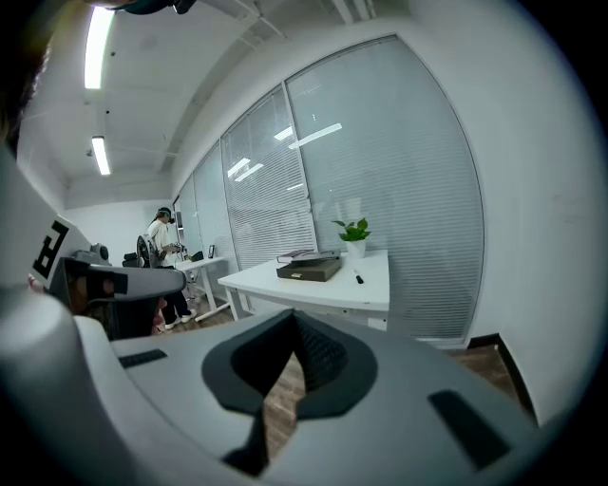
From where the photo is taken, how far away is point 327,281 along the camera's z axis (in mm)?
489

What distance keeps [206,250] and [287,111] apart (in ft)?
7.142

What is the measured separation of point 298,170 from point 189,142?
8.820 feet

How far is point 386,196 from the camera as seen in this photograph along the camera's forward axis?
73.5 centimetres

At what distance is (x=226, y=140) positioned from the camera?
140.6 cm

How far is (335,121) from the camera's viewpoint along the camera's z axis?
788 mm

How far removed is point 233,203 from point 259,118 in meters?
0.932

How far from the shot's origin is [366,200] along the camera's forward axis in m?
0.802

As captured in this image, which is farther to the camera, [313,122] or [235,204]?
[235,204]

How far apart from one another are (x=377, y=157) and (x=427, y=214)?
429mm

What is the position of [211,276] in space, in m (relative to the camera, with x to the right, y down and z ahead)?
(-1.506, 0.590, 2.155)

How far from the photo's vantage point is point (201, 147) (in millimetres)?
1720

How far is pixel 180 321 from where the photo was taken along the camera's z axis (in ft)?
4.687

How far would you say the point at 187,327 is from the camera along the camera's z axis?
135.3 centimetres

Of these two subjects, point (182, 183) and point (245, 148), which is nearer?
point (245, 148)

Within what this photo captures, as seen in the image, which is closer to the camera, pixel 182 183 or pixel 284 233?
pixel 284 233

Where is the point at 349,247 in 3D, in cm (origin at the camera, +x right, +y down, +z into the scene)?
(25.0, 2.9, 71.9)

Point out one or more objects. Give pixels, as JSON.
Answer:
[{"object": "person", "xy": [161, 249]}, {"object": "box", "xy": [309, 270]}]
